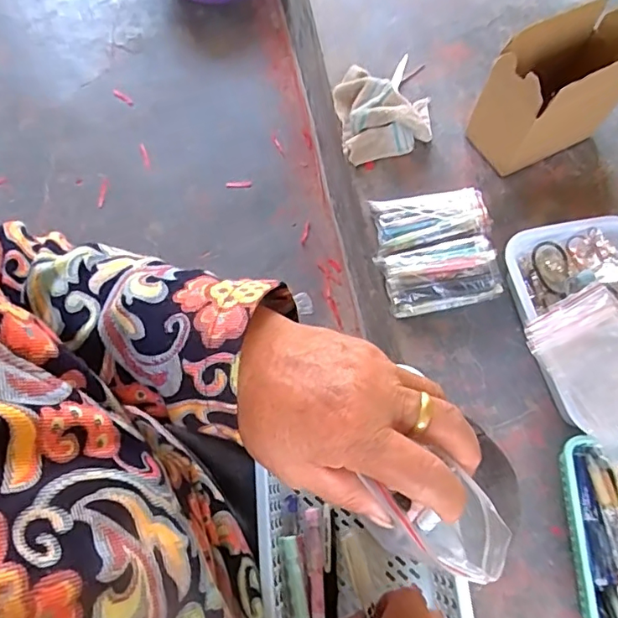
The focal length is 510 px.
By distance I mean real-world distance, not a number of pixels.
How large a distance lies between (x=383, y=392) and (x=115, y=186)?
93.2 centimetres

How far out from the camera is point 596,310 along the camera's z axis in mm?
645

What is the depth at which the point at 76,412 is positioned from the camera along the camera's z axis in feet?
0.70

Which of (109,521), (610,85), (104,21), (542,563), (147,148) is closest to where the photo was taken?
(109,521)

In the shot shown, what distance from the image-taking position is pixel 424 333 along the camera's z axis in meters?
0.73

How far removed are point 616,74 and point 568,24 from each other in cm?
9.7

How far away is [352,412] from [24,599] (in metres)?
0.13

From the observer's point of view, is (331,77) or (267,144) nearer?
(331,77)

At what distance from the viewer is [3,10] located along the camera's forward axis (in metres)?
1.17

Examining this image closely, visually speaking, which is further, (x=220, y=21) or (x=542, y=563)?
(x=220, y=21)

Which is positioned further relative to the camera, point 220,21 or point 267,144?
point 220,21

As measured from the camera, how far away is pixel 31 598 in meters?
0.16

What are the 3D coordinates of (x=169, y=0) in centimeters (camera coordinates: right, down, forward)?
(-32.0, -71.0, 117.8)

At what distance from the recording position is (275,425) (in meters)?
0.23

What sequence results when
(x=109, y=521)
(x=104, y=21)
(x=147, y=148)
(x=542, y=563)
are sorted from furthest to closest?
(x=104, y=21)
(x=147, y=148)
(x=542, y=563)
(x=109, y=521)

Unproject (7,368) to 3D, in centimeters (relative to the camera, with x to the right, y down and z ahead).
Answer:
(-11.9, 2.3, 20.1)

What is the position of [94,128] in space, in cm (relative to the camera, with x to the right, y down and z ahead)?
(-44.0, -36.9, 104.8)

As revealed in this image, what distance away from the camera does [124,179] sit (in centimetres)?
102.3

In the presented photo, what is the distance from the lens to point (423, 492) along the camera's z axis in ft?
0.72

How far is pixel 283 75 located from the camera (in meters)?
1.12

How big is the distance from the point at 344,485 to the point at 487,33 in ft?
3.19

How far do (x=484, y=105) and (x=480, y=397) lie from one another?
0.42m

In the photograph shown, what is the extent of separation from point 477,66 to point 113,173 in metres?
0.72
